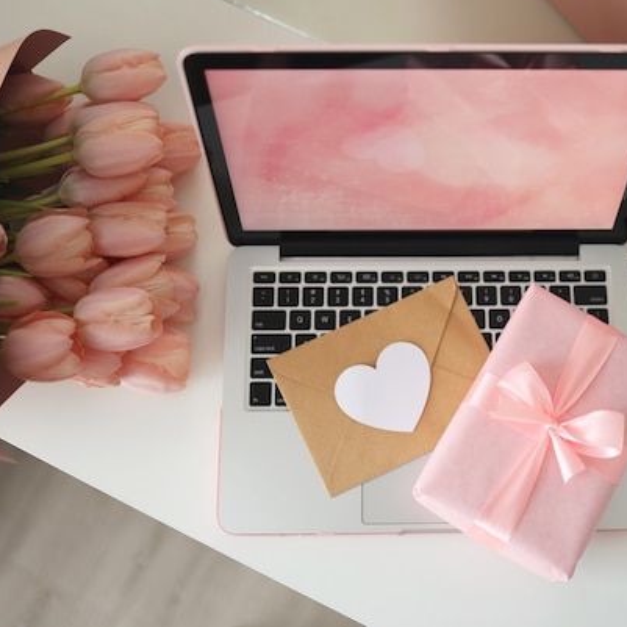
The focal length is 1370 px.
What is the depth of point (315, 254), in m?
1.01
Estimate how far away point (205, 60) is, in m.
0.83
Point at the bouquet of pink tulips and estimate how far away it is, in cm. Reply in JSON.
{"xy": [85, 230], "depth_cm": 92.1}
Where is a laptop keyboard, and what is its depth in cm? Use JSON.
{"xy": [374, 290], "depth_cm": 100.8}
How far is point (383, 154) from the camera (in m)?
0.93
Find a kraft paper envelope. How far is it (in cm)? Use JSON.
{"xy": [365, 347], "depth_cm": 99.5}
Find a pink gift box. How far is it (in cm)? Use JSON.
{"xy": [546, 433], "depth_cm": 92.1}
